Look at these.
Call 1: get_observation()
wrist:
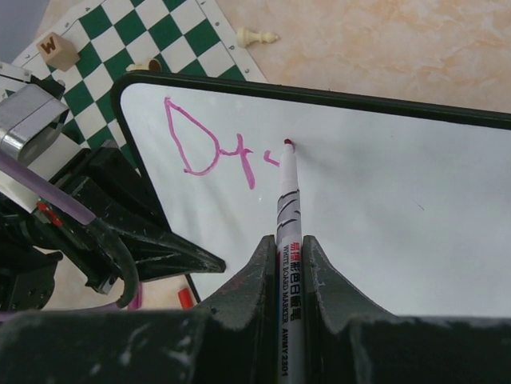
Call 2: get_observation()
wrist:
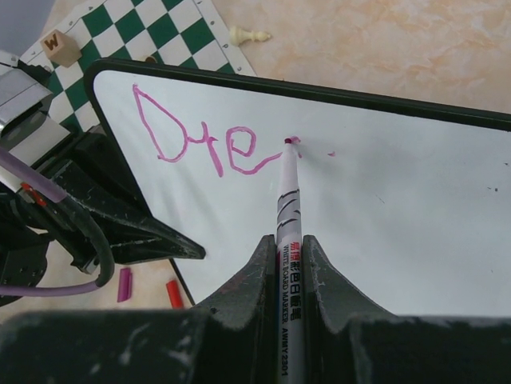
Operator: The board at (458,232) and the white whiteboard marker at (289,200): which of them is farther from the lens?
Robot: the board
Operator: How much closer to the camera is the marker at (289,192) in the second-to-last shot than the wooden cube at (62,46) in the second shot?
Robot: 0.301 meters
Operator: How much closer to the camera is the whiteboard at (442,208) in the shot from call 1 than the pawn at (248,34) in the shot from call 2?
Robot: 0.236 meters
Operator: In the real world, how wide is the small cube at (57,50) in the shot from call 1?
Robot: ~0.040 meters
